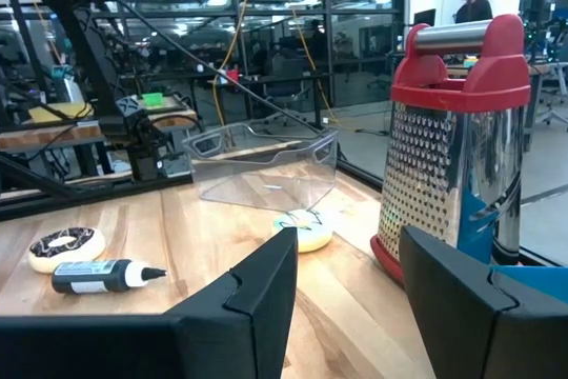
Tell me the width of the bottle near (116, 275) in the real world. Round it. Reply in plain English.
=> The real width of the bottle near (116, 275) is roughly 0.03 m.
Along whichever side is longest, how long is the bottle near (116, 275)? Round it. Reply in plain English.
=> The true length of the bottle near (116, 275), not its pixel size, is 0.12 m.
